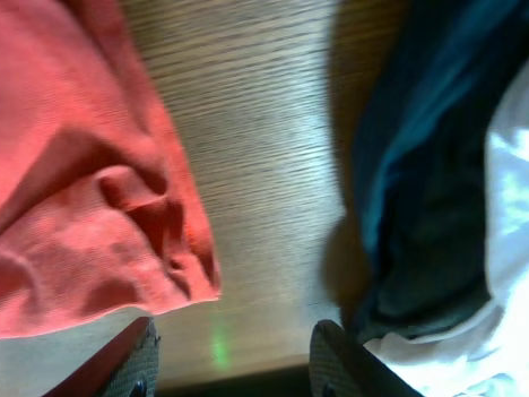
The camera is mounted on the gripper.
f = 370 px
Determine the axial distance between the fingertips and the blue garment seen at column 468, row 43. 24 mm
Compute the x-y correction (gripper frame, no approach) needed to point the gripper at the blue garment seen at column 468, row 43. right 57 mm, up 70 mm
